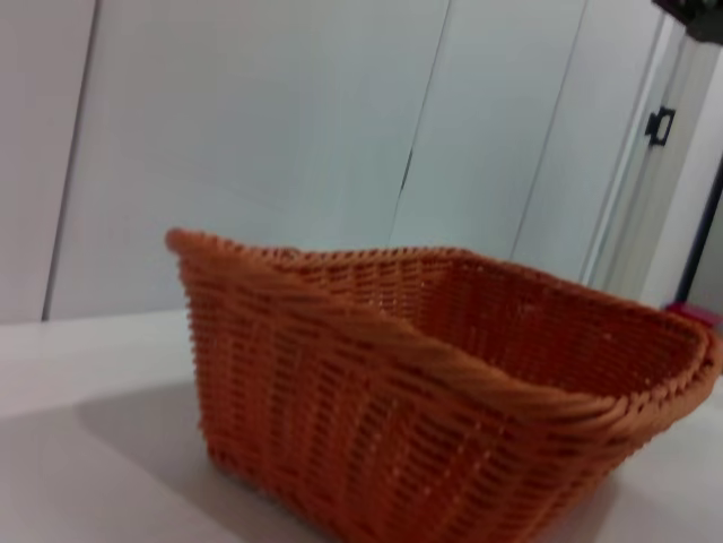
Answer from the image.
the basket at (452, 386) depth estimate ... 210 millimetres
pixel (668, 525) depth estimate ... 357 millimetres
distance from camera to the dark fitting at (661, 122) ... 2457 millimetres
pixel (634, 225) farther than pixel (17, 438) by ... 2246 millimetres
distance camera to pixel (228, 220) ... 546 millimetres
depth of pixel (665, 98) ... 2440 millimetres
